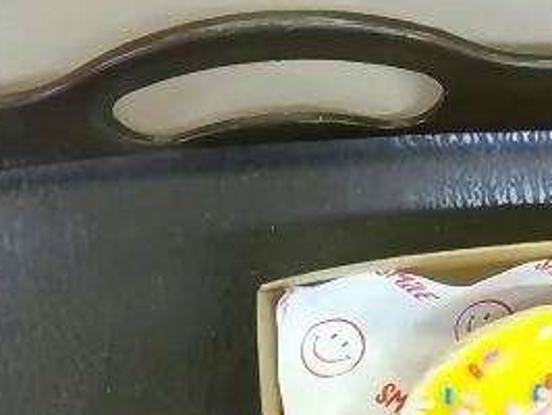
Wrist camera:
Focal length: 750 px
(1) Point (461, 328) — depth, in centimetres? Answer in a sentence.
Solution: The distance from the camera to point (461, 328) is 20.0 cm.
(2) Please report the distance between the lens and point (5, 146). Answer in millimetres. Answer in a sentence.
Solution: Along the camera's viewing axis, point (5, 146) is 207 mm out.
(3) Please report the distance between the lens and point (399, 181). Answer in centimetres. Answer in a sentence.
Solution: The distance from the camera to point (399, 181) is 21.1 cm.
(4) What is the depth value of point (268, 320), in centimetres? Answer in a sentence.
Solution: The estimated depth of point (268, 320) from the camera is 19.4 cm.
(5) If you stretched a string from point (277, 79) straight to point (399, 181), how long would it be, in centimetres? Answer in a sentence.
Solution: The estimated distance from point (399, 181) to point (277, 79) is 4.5 cm.
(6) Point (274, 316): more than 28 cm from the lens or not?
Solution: no
